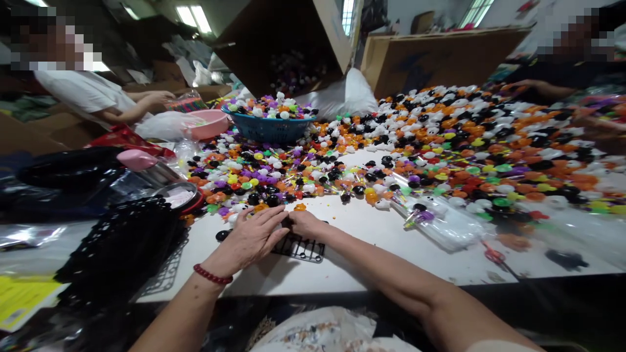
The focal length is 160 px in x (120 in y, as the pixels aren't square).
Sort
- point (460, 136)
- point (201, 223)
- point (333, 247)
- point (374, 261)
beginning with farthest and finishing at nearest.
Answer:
point (460, 136)
point (201, 223)
point (333, 247)
point (374, 261)

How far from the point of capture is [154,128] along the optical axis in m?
0.684

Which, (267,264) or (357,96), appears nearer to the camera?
(267,264)

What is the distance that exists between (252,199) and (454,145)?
2.426 ft

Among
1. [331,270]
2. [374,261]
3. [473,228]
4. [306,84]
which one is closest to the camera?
[374,261]

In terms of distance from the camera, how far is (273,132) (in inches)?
23.65

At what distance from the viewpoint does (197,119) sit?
784 millimetres

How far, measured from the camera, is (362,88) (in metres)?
0.785

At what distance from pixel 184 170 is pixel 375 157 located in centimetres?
79.4

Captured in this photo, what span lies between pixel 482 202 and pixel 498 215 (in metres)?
0.057

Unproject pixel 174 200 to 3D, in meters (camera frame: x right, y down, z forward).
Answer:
(-0.431, 0.101, 0.501)

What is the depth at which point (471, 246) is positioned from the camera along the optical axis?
0.370 meters

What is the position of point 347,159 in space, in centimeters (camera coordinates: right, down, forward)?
(16.6, -9.8, 65.8)

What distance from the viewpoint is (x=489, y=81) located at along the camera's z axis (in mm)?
1709

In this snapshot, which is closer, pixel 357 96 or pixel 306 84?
pixel 357 96

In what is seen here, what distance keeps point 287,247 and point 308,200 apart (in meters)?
0.185

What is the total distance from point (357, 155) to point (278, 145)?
0.346 meters

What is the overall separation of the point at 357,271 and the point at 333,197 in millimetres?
262

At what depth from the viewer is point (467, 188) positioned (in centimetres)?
45.6

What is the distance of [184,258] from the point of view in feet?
1.266

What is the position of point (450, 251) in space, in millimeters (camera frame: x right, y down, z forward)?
(337, 235, 368)

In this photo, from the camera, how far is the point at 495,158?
500 mm

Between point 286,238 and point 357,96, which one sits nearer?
point 286,238
